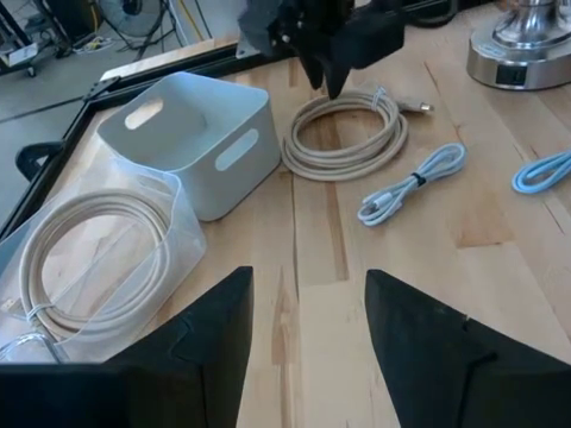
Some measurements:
Depth of point (474, 55) from the viewer?
A) 16.9 centimetres
B) 27.4 centimetres
C) 44.2 centimetres
D) 71.5 centimetres
C

Is point (401, 409) or point (231, 88) the nearer one?
A) point (401, 409)
B) point (231, 88)
A

Relative to the camera, is point (424, 251) farther off than point (71, 95)?
A) Yes
B) No
B

Measure the straight-line distance from point (89, 203) to point (474, 55).
A) 44.0 centimetres
B) 24.2 centimetres
A

Is point (89, 203) more in the foreground than point (399, 99)?
A) No
B) Yes
B

What's the 3D distance point (71, 95) to point (231, 88)?
A) 152.2 centimetres
B) 71.5 centimetres
C) 324.0 centimetres
D) 690.0 centimetres
C

